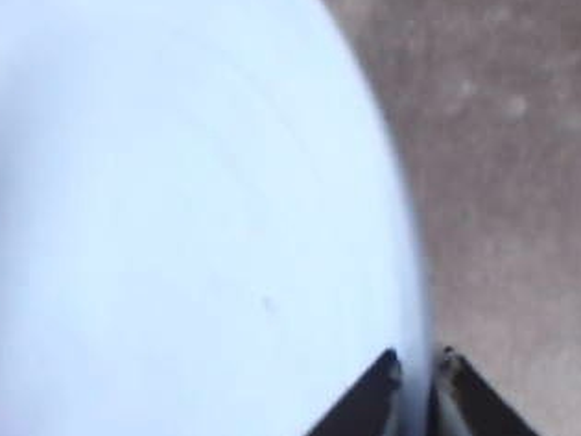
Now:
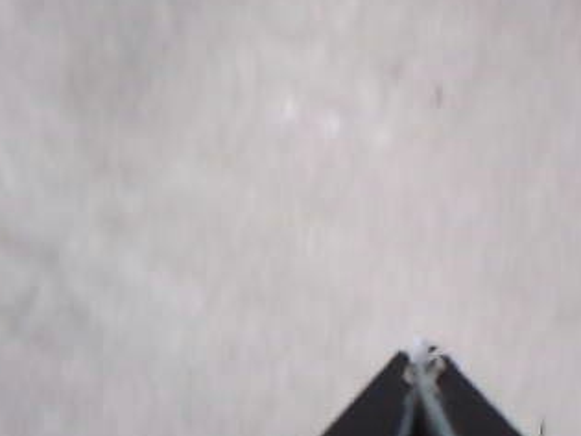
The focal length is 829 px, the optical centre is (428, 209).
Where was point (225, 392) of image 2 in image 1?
hidden
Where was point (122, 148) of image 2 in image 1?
hidden
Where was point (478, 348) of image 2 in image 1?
out of view
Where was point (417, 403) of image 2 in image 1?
on the gripper
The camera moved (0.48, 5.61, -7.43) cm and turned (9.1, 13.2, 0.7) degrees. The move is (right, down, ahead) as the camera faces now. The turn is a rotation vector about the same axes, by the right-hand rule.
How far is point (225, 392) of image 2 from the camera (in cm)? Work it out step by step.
Match in image 1: hidden, so can't triangulate
Estimated depth ≈ 39.7 cm
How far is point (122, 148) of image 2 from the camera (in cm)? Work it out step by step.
Match in image 1: hidden, so can't triangulate
Estimated depth ≈ 42.4 cm
